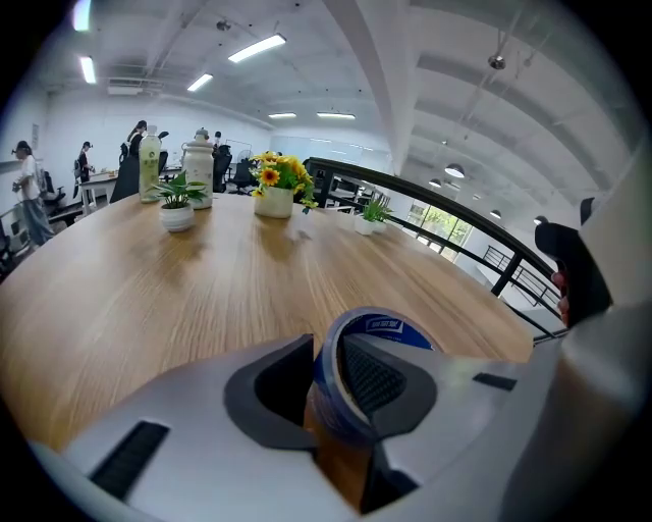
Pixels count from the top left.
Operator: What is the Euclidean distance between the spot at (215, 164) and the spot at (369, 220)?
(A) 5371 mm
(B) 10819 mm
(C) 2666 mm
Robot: C
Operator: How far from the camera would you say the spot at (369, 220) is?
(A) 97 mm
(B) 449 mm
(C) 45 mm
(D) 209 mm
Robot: B
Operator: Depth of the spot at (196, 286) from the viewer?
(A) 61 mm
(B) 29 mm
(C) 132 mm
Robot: C
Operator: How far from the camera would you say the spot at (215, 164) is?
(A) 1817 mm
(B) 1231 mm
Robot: A
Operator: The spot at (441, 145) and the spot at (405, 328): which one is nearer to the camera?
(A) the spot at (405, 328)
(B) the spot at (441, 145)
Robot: A
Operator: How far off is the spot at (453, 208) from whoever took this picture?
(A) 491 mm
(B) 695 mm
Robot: B
